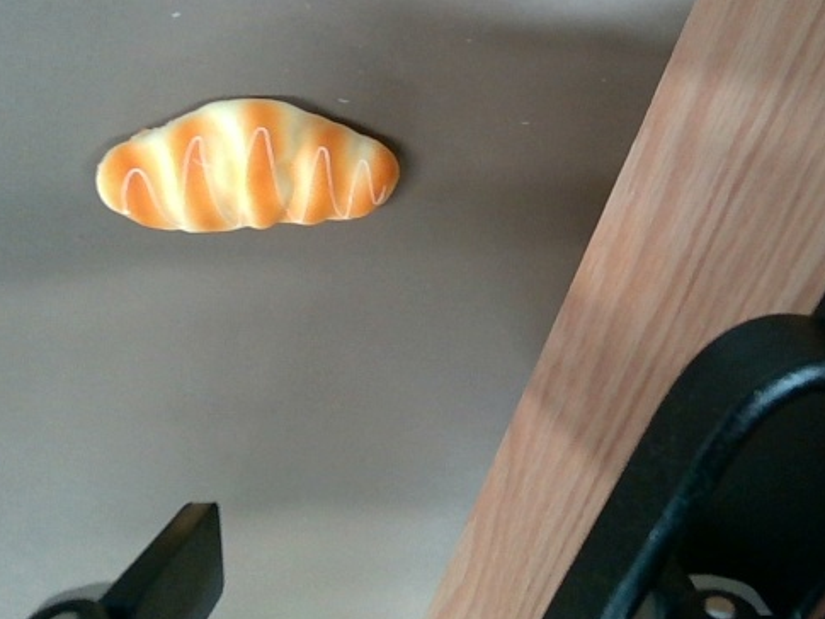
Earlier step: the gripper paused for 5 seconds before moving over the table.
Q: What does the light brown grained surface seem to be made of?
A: It seems to be made of wood or a wood-look laminate.
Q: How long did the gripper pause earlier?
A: The gripper paused for 5 seconds.
Q: Determine the physical width of the croissant located at <249, 169>. Reply in plain English.
A: It measures about 2.3 in.
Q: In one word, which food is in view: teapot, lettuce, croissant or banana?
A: Croissant
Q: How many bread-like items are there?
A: Just one
